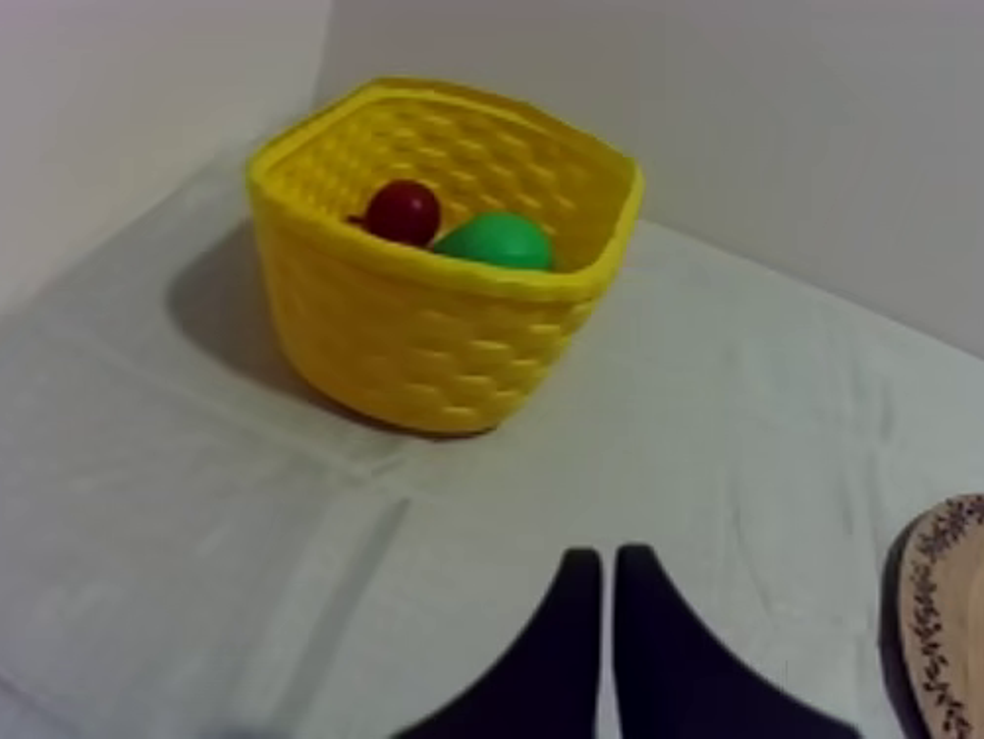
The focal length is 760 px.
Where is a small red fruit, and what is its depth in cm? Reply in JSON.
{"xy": [405, 213], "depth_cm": 42.6}
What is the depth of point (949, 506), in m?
0.423
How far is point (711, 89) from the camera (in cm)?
58.3
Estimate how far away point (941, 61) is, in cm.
52.3
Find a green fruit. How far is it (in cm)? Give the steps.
Pixel: (497, 242)
Edges: (445, 234), (551, 245)
Apparent size = √((551 - 445)² + (245 - 234)²) = 107 px
True size ≈ 6.2 cm
Distance from the camera = focal length · true size / apparent size = 760 · 6.2 / 107 = 44.0 cm
